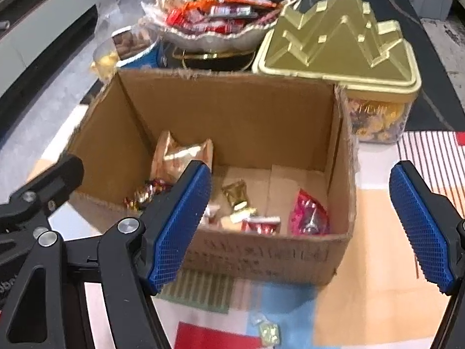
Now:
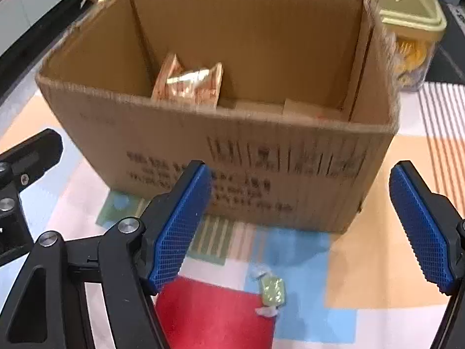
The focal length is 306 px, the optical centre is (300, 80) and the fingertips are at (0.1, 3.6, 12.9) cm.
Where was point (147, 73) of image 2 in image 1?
[146, 150]
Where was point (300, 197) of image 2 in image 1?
[285, 269]
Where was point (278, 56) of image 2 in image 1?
[262, 133]
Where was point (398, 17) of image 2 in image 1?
[373, 83]
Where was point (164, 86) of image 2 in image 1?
[161, 162]
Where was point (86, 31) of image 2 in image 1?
[85, 130]
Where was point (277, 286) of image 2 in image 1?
[273, 330]
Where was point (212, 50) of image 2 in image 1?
[202, 127]
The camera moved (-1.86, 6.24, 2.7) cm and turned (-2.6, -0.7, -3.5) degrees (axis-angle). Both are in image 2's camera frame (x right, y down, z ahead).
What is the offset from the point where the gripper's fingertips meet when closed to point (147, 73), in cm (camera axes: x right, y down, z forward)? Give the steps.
Same point in image 1: (146, 150)
Lens distortion: too large to triangulate
Depth ≈ 30.9 cm
Right of the camera ≈ -17.1 cm
Down from the camera ≈ -0.8 cm
From the fingertips = (right, down, depth) - fingertips = (-17.1, -0.8, 30.9) - (0.1, 3.6, 12.9) = (-17.2, -4.4, 18.0) cm
If I closed now, would that point be between the fingertips? no
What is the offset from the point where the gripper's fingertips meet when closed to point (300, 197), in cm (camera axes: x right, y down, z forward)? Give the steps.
Same point in image 1: (285, 269)
Lens distortion: too large to triangulate
Depth ≈ 18.9 cm
Right of the camera ≈ 0.0 cm
Down from the camera ≈ 7.6 cm
From the fingertips = (right, down, depth) - fingertips = (0.0, 7.6, 18.9) - (0.1, 3.6, 12.9) = (-0.1, 4.0, 6.0) cm
If I closed now, would that point be between the fingertips? no
